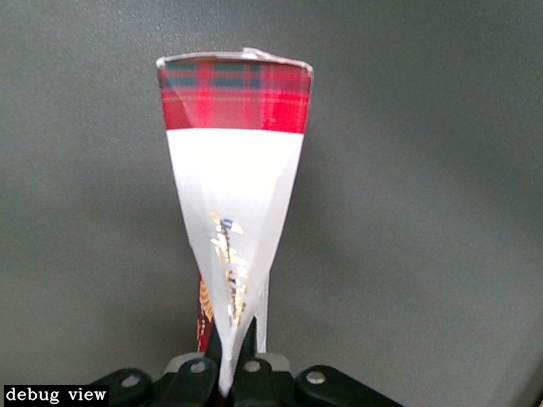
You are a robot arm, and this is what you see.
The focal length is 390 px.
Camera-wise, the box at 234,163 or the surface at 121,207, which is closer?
That's the box at 234,163.

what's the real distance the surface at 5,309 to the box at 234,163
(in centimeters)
It's about 18.3 centimetres.

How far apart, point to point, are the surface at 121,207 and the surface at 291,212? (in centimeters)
roughly 9.2 centimetres

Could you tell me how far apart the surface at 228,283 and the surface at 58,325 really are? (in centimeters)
~15.5 centimetres

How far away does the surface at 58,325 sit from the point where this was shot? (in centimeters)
Estimated at 21.5 centimetres.

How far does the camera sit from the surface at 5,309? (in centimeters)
It's roughly 20.9 centimetres from the lens.

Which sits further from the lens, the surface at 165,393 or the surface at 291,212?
The surface at 291,212 is more distant.

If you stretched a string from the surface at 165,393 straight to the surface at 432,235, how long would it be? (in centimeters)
Close to 18.3 centimetres.

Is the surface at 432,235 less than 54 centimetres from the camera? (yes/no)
Yes

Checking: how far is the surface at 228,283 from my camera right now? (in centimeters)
About 11.3 centimetres from the camera.

